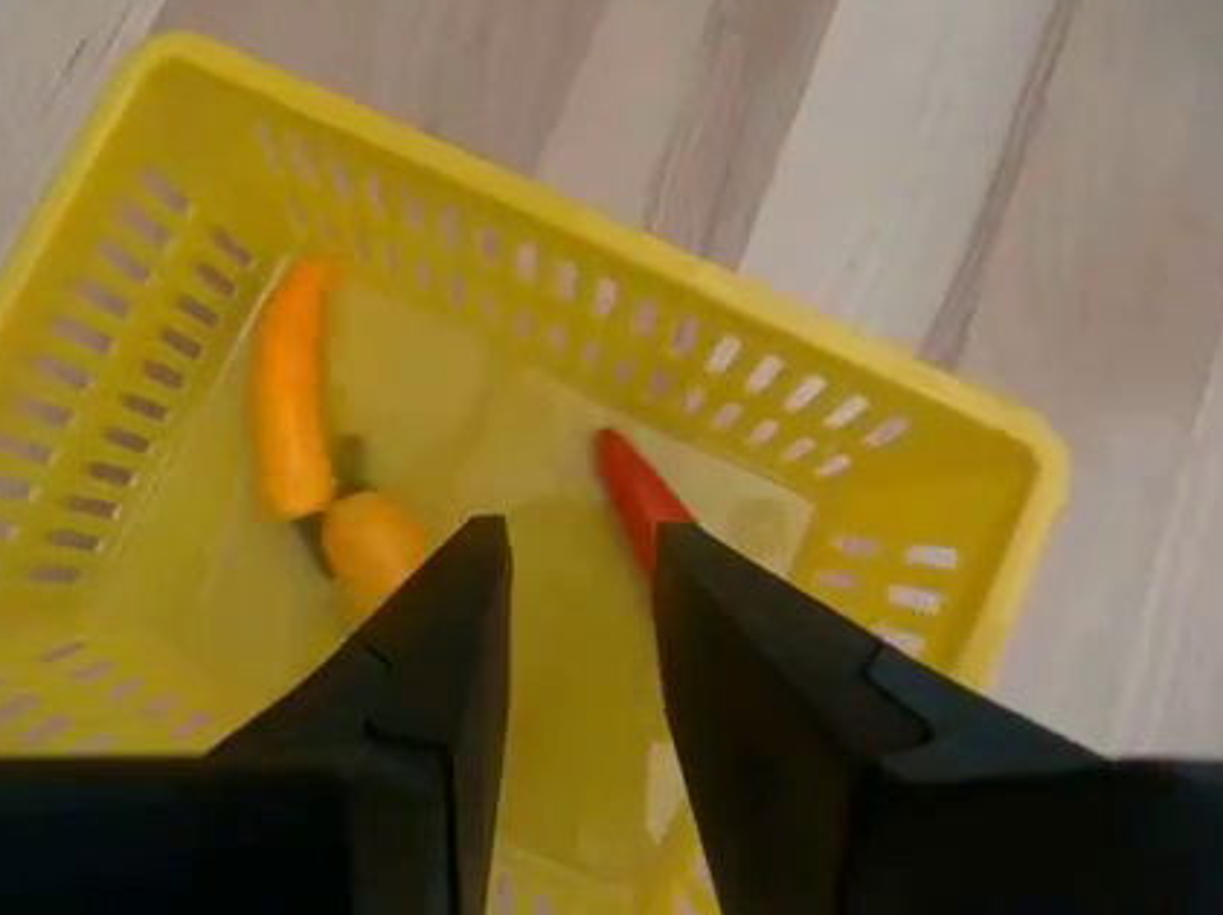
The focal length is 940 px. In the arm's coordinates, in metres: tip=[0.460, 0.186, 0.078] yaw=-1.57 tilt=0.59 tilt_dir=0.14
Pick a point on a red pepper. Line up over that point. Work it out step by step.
Red pepper: at (646, 501)
Where the gripper would land: (587, 581)
Error right in the picture ≈ 0.011 m
Error up in the picture ≈ 0.014 m
Picture right, in the arm's axes = (cos(yaw), sin(yaw)) = (cos(-1.57), sin(-1.57)) = (0.001, -1.000)
Picture up, in the arm's axes = (-sin(yaw), cos(yaw)) = (1.000, 0.001)
Move = error right × picture right + error up × picture up = 0.011 × (0.001, -1.000) + 0.014 × (1.000, 0.001) = (0.014, -0.011) m
Target = tip + move = (0.460, 0.186) + (0.014, -0.011) = (0.474, 0.175) m
Distance to move = √(0.014² + (-0.011)²) = 0.018 m
Lined up to begin with (within 0.02 m)? 0.018 < 0.02, so yes
